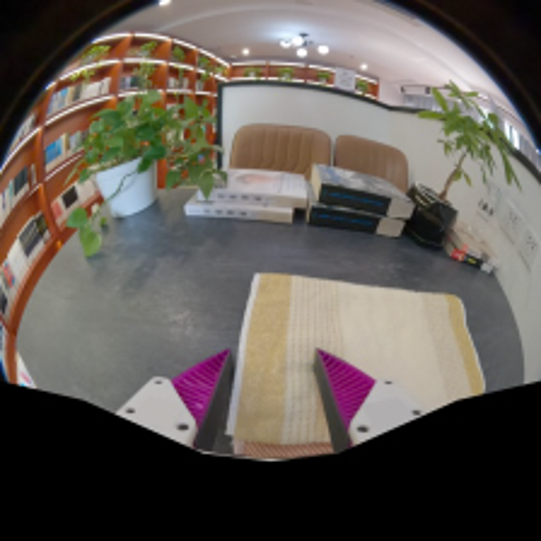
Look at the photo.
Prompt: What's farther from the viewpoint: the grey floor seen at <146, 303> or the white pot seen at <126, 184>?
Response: The more distant is the white pot.

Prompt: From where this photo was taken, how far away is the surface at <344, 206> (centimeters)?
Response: Somewhere near 35.7cm.

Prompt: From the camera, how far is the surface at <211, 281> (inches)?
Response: Its depth is about 10.7in.

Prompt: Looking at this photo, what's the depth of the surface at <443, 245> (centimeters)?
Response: Its depth is about 37.3cm.

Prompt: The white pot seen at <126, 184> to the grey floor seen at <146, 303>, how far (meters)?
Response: Straight line: 0.291m.

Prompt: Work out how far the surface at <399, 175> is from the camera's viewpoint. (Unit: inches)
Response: 32.8in, roughly.

